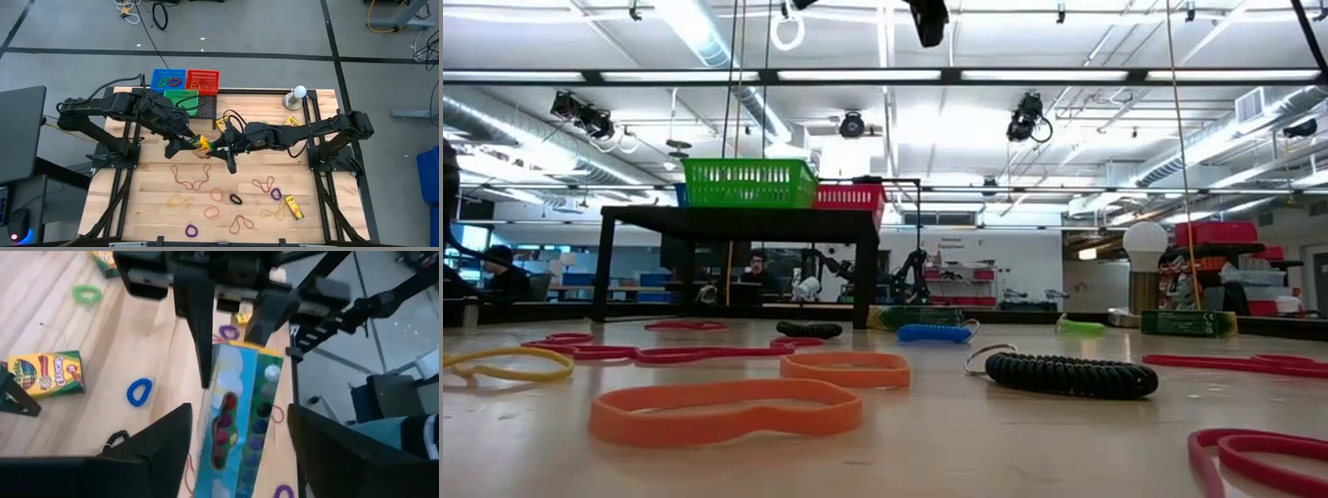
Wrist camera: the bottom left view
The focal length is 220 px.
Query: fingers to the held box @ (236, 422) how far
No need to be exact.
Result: Around 1 centimetre, I'd say.
